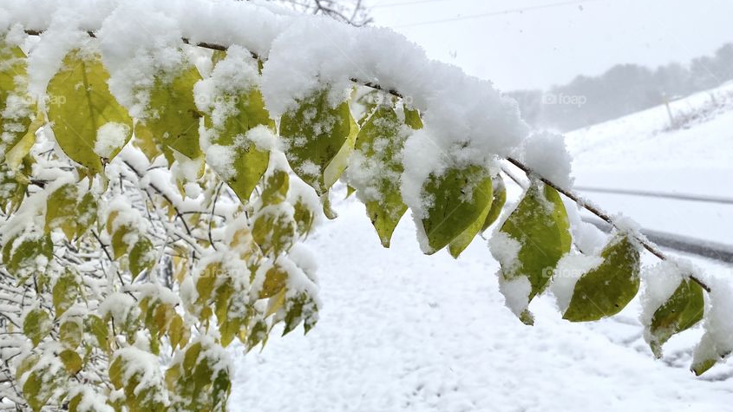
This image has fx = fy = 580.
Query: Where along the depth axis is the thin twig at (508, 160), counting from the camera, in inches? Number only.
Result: 9.3
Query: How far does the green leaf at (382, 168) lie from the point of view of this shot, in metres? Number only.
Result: 0.234
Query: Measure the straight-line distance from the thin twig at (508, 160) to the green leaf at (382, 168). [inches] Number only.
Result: 2.0
